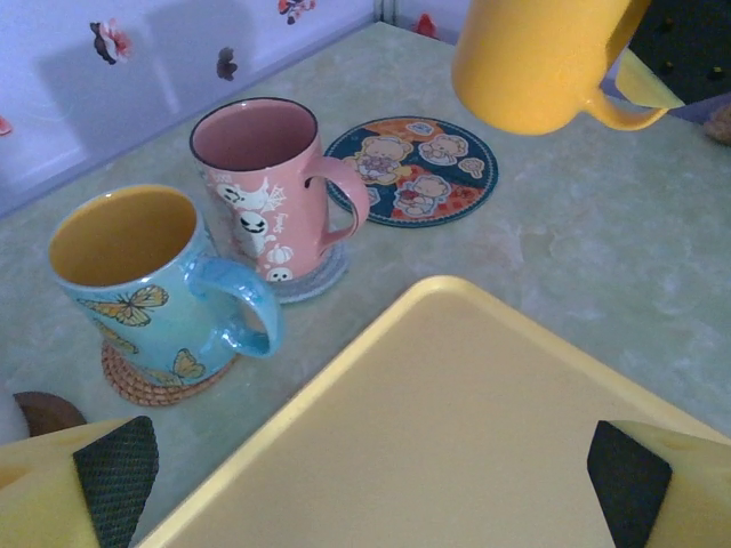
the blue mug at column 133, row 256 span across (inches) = 3.3
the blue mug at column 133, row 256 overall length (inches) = 5.3
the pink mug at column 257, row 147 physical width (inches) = 3.1
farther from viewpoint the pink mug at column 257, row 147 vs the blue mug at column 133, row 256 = pink mug
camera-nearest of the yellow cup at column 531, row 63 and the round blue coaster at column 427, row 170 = yellow cup
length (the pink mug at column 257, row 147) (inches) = 5.0
